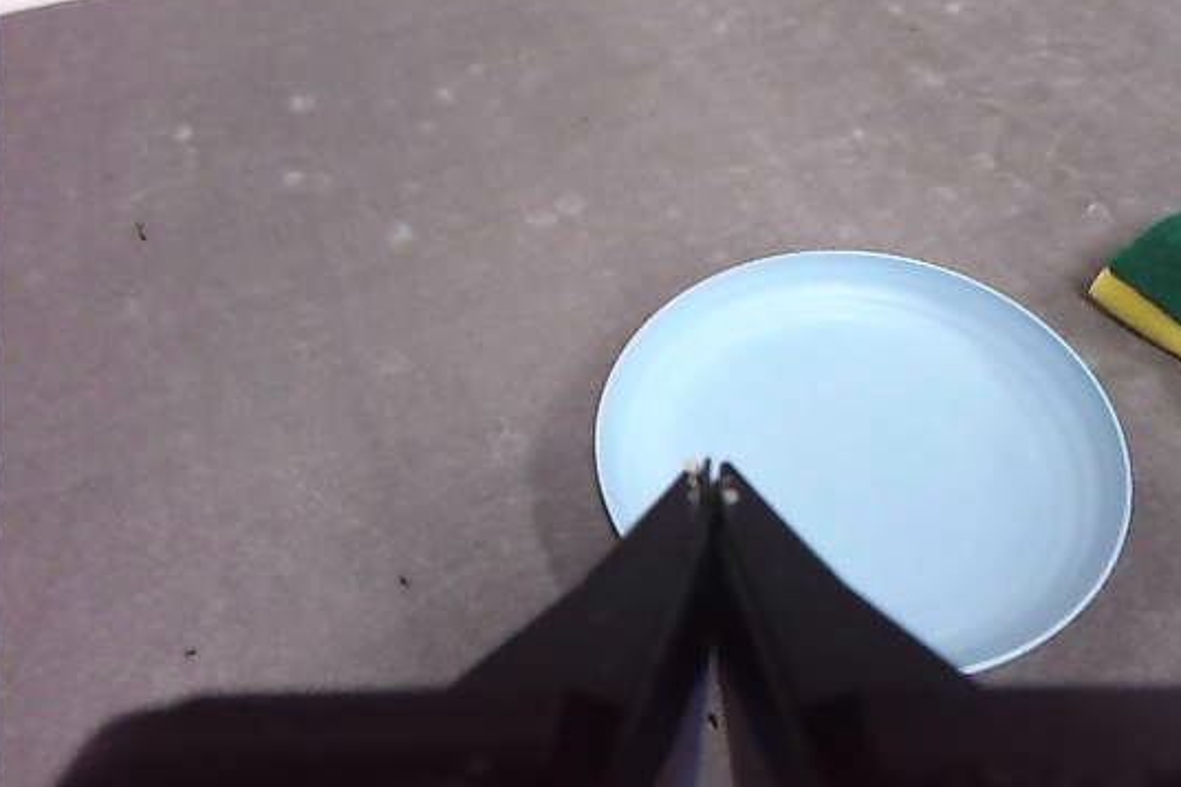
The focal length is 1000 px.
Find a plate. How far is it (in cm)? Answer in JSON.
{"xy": [917, 424], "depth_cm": 41.6}
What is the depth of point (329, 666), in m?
0.35
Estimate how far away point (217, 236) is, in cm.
50.6
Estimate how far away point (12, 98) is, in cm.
59.4
